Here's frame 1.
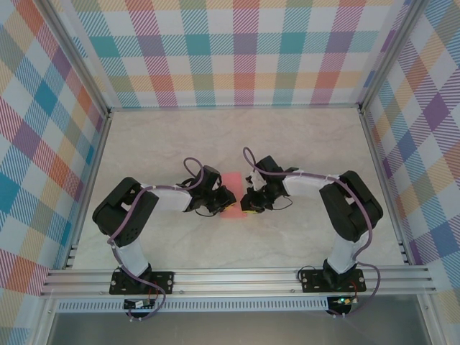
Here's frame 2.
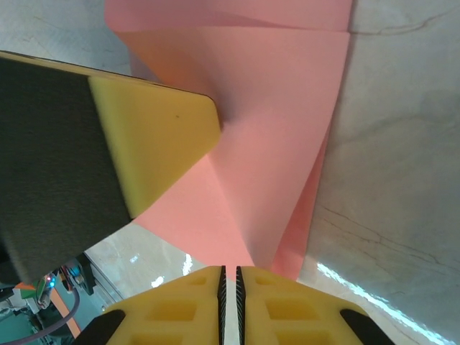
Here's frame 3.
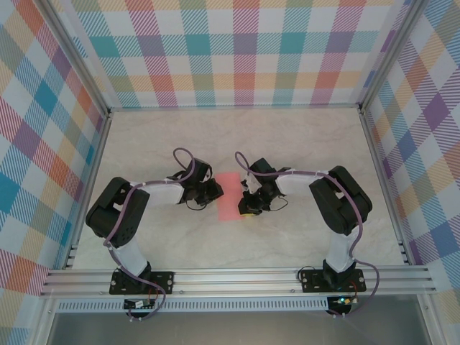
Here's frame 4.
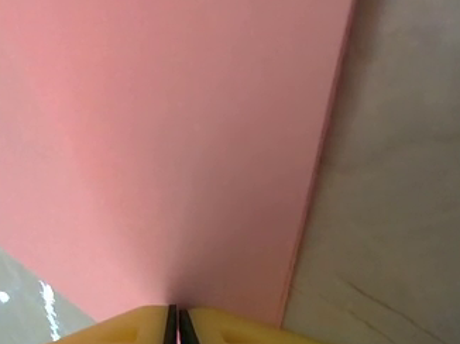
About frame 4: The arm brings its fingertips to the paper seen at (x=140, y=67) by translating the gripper 0.6 centimetres to the left, 4.6 centimetres up and 0.3 centimetres forward.
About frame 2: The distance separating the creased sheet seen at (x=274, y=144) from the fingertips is 4.7 centimetres.
